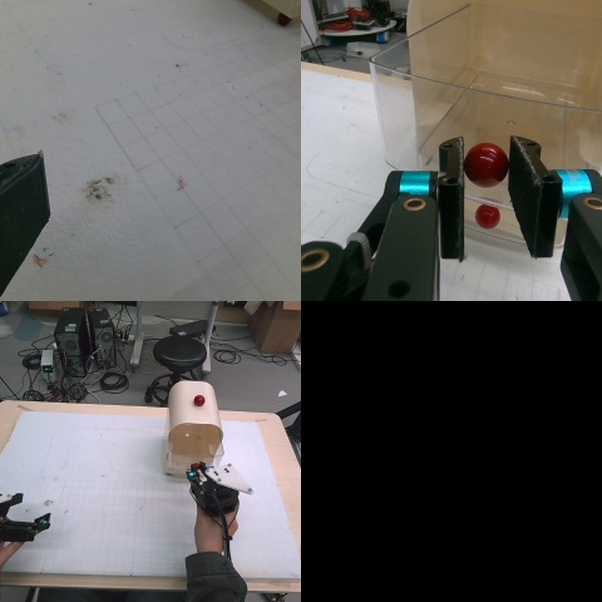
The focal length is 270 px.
Of the surface at [584, 194] and the surface at [523, 52], the one nearer the lens is the surface at [584, 194].
The surface at [332, 167] is at a depth of 30.2 cm.
The distance from the camera to the surface at [499, 241] comes out to 23.3 cm.
The surface at [326, 221] appears at a camera distance of 24.5 cm.
The distance from the camera to the surface at [553, 59] is 31.3 cm.
The surface at [499, 241] lies at a distance from the surface at [354, 119] of about 26.0 cm.
